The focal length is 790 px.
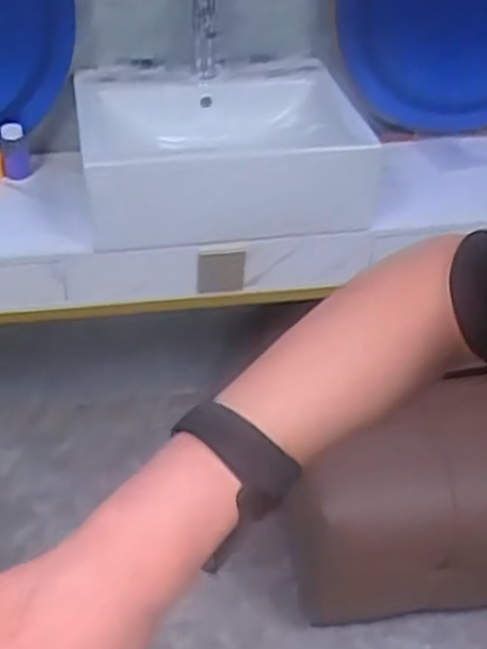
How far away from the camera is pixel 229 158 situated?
4.497 feet

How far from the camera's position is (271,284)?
1563mm

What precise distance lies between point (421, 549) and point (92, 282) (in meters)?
0.858

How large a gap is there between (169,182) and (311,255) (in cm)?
31.6

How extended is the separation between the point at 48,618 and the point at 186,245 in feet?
3.727

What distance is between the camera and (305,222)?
1484 mm

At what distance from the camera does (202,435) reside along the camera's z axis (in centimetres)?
39.5

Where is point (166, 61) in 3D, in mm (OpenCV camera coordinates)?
(-156, -519, 1626)

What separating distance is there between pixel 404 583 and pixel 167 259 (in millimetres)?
847

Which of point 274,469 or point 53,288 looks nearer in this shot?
point 274,469

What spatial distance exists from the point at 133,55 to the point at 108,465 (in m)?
1.009

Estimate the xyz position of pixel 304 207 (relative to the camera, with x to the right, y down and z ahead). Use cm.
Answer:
(10.8, -20.9, 147.1)

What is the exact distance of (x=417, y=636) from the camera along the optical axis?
5.579ft

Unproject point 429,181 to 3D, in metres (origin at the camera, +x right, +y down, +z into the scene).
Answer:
(0.364, -0.279, 1.628)

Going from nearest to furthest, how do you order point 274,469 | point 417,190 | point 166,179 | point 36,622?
point 36,622
point 274,469
point 166,179
point 417,190

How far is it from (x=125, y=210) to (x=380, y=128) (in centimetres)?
69.0

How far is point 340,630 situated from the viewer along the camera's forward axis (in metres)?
1.694

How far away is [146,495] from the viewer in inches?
15.00

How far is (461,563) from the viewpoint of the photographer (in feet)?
5.382

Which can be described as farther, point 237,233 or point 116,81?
point 116,81

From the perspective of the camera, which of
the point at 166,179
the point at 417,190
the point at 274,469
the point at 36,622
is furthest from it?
the point at 417,190

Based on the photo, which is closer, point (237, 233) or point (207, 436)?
point (207, 436)

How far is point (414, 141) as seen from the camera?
1.731m
